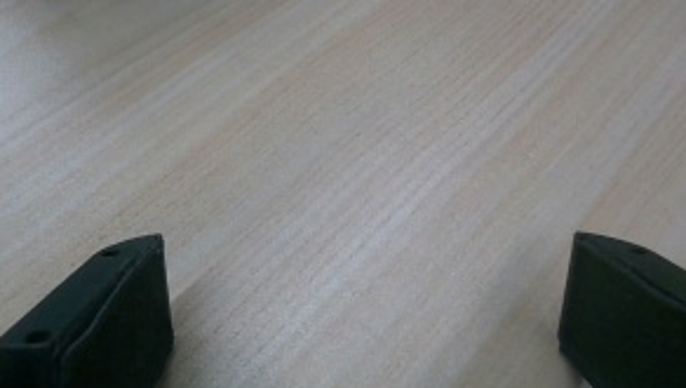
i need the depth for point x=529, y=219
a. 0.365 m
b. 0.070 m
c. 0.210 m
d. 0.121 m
d.
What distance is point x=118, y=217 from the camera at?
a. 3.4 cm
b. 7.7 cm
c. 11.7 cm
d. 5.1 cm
c.
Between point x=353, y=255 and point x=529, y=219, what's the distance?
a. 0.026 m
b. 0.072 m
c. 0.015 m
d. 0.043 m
d.
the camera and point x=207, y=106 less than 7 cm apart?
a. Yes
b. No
b.
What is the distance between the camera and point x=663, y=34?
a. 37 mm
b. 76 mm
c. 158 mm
c.
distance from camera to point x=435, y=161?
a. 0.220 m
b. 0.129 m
b.
